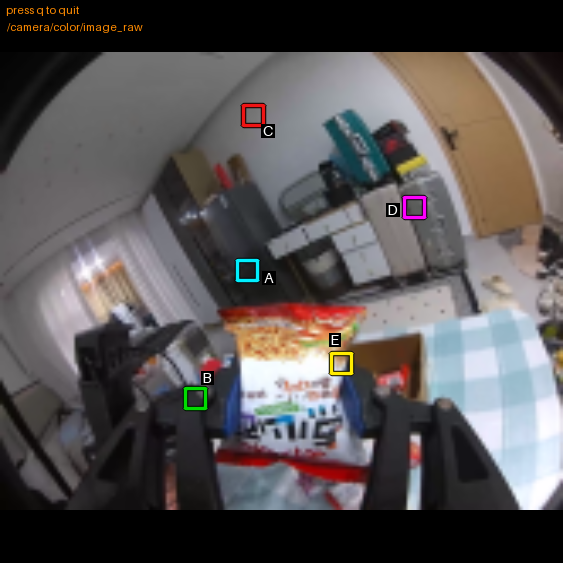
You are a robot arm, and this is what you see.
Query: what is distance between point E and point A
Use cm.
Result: 286cm
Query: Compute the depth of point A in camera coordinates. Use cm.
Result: 286cm
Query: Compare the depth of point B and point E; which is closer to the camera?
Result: point B
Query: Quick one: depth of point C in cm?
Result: 212cm
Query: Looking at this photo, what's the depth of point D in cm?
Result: 146cm
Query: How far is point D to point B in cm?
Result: 190cm
